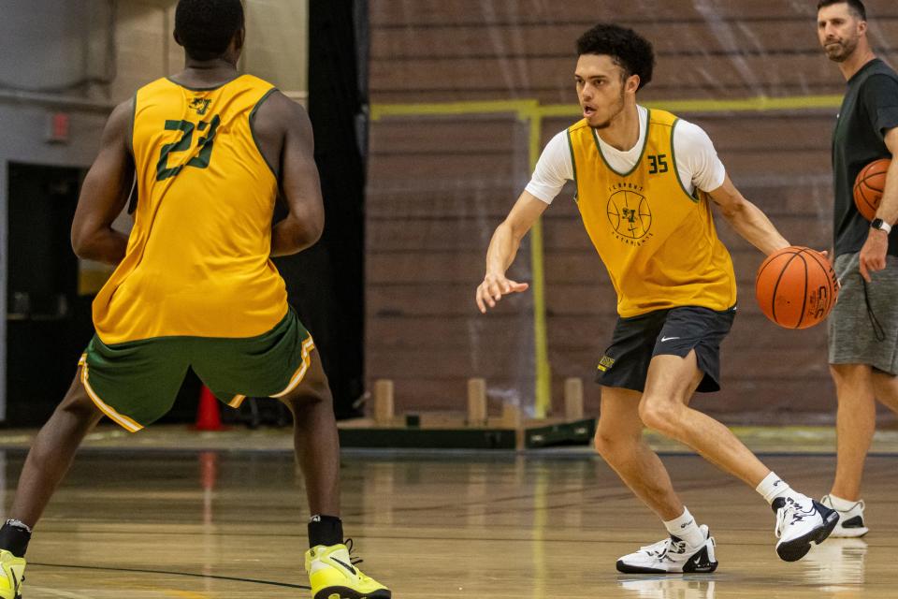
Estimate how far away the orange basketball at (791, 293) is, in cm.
1018.0
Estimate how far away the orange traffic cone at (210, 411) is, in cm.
2645.3
